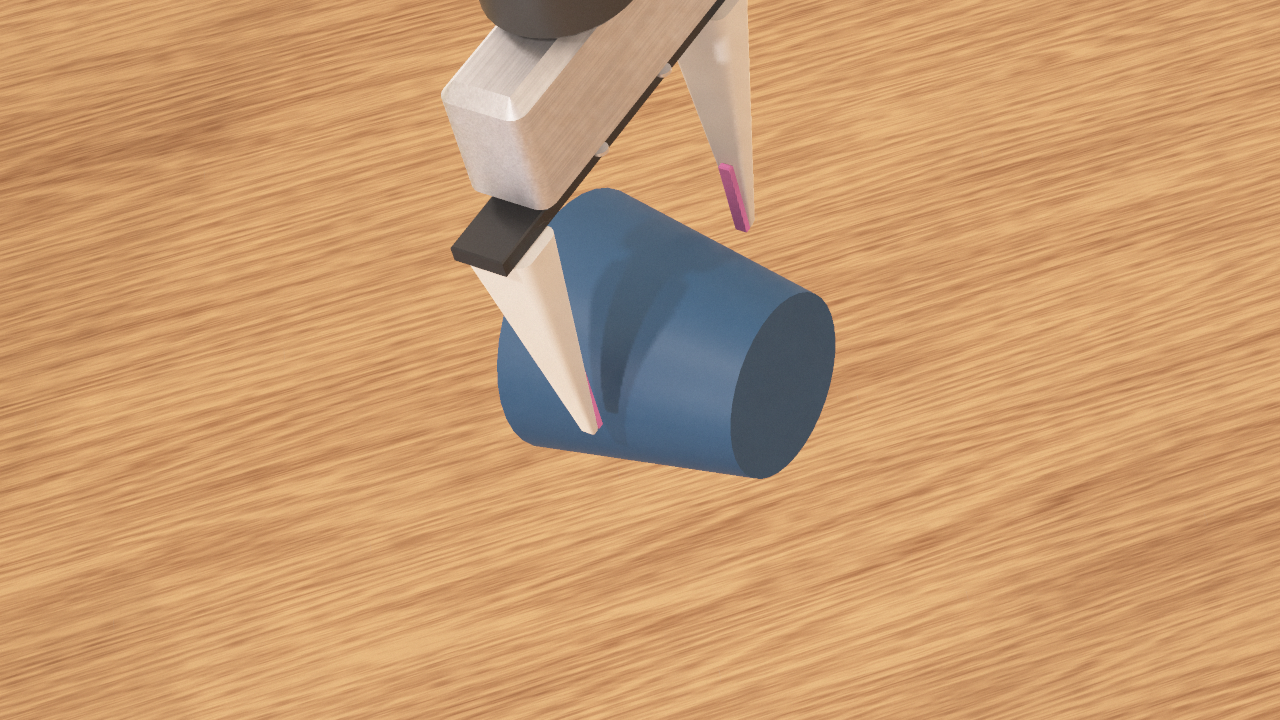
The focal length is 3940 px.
How far off is the cup at (675, 347) from the surface at (594, 283)? In centimetres, please.
I get 3 centimeters.
Is it the surface at (854, 650) or the cup at (675, 347) that's farther from the camera?
The surface at (854, 650) is deeper.
Can you estimate how far the surface at (1053, 29) is from the surface at (663, 385)? In centimetres, please.
Roughly 146 centimeters.
What is the depth value of the surface at (591, 120)? In centimetres, please.
110 centimeters.
What's the depth to the surface at (295, 584)? In centimetres, please.
Somewhere near 229 centimeters.
